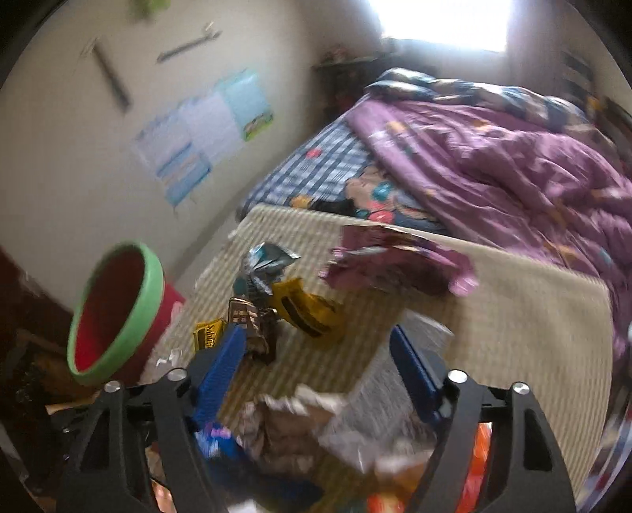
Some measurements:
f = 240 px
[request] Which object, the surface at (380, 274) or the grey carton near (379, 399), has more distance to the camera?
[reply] The surface at (380, 274).
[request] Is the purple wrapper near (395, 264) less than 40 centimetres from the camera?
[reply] Yes.
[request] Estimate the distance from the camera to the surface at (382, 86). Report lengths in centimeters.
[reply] Approx. 118 centimetres.
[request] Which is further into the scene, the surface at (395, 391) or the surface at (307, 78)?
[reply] The surface at (307, 78).
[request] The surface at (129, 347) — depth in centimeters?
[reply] Approx. 21 centimetres.
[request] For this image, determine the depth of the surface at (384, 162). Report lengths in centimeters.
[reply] Approx. 90 centimetres.
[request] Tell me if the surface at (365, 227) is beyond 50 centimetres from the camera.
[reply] No.
